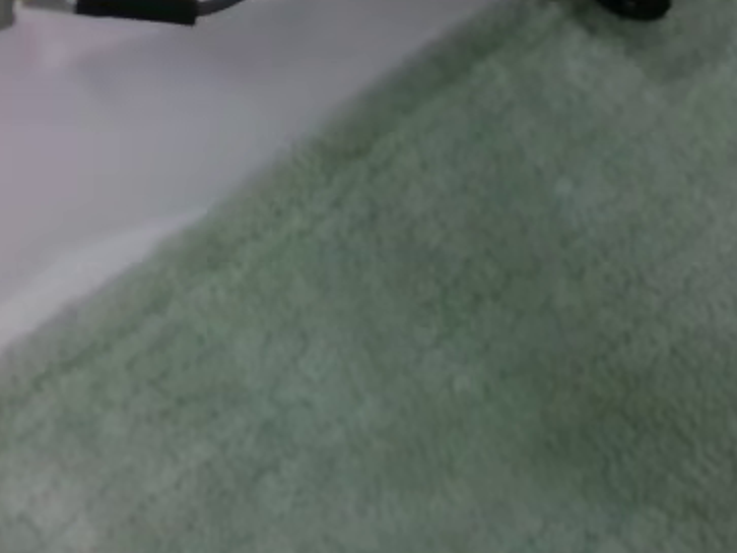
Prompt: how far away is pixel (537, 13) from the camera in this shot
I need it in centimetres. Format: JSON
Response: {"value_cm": 29.3}

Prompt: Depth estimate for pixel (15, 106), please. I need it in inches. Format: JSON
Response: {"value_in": 12.7}

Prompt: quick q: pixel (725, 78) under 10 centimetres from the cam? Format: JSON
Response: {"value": false}

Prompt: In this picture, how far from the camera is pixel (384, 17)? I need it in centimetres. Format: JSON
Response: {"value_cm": 31.6}

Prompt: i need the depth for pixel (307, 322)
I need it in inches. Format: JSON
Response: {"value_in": 10.3}

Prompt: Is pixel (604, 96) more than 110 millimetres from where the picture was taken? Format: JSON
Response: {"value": true}

